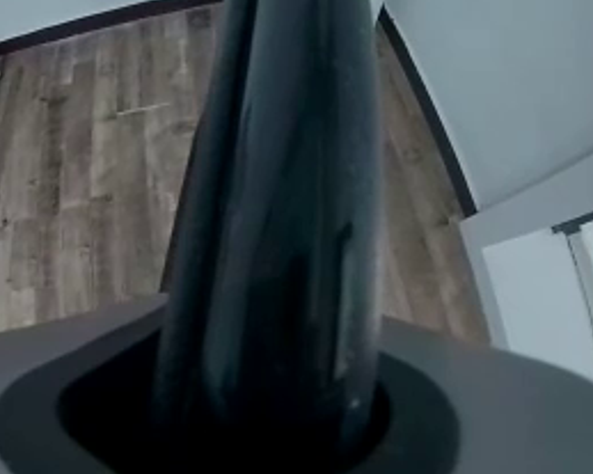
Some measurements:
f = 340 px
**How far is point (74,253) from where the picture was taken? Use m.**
~1.015 m

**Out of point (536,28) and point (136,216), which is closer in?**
point (536,28)

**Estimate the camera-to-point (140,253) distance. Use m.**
~1.027 m

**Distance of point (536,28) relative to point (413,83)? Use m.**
~0.596 m

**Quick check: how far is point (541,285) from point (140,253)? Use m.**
~1.216 m

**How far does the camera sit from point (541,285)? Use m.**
~1.007 m

